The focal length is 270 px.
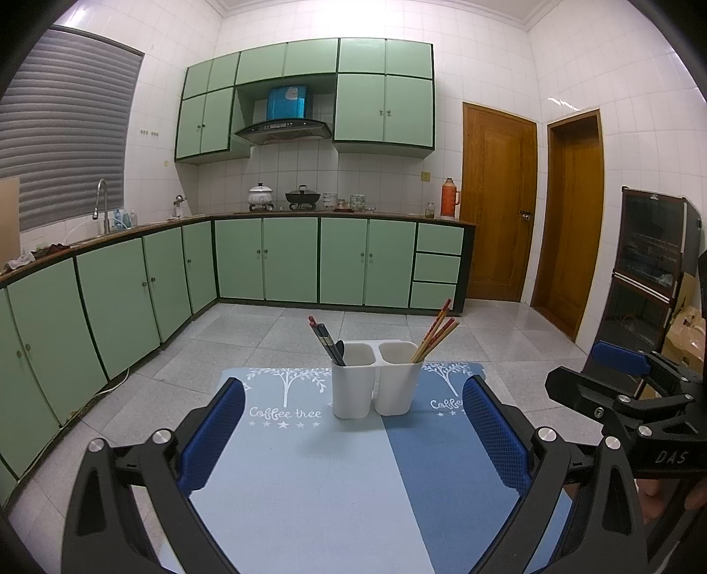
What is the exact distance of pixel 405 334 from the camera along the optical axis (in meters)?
1.863

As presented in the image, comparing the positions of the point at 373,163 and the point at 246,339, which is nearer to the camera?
the point at 246,339

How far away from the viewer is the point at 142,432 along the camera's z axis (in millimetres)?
809

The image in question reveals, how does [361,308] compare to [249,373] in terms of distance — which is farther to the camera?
[361,308]

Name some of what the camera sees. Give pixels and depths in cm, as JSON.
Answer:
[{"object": "blue mat", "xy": [336, 477], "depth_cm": 32.9}, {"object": "white two-cup holder", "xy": [376, 380], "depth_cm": 42.2}]

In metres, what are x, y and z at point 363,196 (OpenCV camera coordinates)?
(0.080, -0.808, 1.999)

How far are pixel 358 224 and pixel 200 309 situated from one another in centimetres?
141.3

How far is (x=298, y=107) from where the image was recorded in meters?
1.853

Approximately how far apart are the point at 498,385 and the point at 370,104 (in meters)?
2.138

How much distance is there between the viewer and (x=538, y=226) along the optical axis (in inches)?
89.65

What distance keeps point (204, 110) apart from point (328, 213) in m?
1.594

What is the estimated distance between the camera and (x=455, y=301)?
211.6cm

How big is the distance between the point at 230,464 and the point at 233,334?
153.6 cm

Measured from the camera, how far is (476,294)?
2.650 meters

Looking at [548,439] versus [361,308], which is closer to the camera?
[548,439]

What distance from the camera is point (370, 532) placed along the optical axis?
24.4 cm

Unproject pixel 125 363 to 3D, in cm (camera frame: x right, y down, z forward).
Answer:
(-127.7, 35.3, 108.7)

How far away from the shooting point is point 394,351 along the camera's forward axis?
0.470 m
